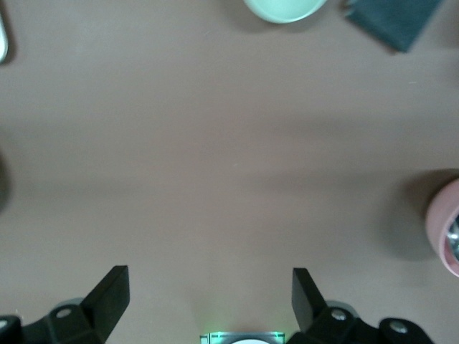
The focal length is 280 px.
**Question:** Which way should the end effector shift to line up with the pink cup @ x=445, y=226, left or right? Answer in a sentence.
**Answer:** To line up with the pink cup @ x=445, y=226, the gripper must shift right.

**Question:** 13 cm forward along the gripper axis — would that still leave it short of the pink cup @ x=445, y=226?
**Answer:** Yes

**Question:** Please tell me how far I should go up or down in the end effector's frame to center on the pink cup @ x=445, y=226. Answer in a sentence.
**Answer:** The up/down offset of the pink cup @ x=445, y=226 from the tool axis, in the tool frame, is 5.5 cm down.

